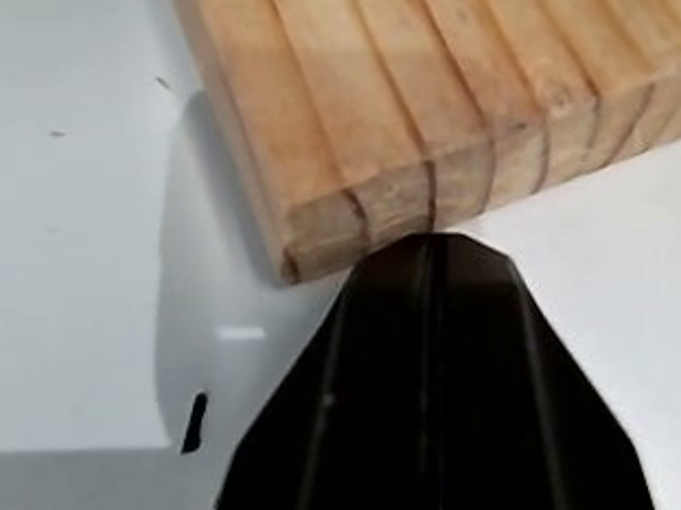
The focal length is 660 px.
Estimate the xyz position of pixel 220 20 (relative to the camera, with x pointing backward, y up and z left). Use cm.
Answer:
(-8.9, 3.1, 1.5)

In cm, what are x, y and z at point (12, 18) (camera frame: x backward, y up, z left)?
(-11.5, 3.8, 5.2)

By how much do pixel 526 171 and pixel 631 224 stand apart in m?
0.021

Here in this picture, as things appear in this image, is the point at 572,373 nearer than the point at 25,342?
Yes

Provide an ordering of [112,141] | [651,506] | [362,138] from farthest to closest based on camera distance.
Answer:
[112,141]
[362,138]
[651,506]

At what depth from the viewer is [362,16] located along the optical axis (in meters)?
0.088

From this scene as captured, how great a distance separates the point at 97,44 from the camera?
112mm

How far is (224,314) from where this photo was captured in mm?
97

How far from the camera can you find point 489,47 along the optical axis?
8.6 cm

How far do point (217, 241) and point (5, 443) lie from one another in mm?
35

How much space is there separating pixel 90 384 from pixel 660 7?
93 mm

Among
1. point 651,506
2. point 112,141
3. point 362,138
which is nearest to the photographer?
point 651,506

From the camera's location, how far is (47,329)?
0.097m

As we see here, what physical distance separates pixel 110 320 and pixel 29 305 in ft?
0.037

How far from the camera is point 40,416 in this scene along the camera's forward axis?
94mm

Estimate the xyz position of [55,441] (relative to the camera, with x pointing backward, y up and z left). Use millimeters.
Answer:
(-93, -23, 35)

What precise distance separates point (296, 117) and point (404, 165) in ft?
0.049

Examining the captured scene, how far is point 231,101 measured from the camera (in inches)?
3.45

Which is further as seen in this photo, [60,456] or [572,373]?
[60,456]

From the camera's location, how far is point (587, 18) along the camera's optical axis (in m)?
0.087

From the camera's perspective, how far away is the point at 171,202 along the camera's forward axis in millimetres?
102

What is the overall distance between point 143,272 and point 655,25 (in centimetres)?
7.9

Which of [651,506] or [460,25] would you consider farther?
[460,25]
